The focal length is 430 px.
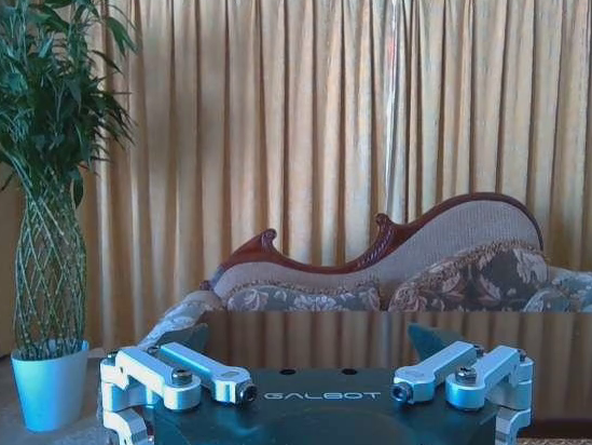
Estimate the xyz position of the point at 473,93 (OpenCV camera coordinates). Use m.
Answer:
(1.099, -0.797, 2.659)

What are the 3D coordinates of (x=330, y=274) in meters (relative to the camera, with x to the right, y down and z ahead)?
(0.167, 0.256, 2.077)

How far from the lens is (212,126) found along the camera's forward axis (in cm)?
259.4

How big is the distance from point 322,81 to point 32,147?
5.271ft

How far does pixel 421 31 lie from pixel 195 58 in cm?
137.5

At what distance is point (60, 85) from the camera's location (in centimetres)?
181.6

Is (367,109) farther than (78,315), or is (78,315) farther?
(367,109)

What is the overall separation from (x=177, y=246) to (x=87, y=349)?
820 millimetres

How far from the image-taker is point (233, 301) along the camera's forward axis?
1829mm

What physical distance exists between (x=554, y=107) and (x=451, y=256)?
145.5 cm

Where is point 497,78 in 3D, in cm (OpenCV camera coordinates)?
(124.0, -88.7, 264.8)

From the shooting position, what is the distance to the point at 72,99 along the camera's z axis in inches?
72.73

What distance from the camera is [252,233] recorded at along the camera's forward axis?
8.554 feet

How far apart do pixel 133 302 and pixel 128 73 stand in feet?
4.59

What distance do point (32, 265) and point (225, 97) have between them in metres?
1.41

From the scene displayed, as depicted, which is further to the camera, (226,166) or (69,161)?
(226,166)

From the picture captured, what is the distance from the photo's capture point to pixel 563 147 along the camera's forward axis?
8.838 feet

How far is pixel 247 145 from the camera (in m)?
2.61

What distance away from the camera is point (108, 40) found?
8.312 feet

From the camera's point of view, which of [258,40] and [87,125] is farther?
[258,40]

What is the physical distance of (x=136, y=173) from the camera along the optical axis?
8.476 feet
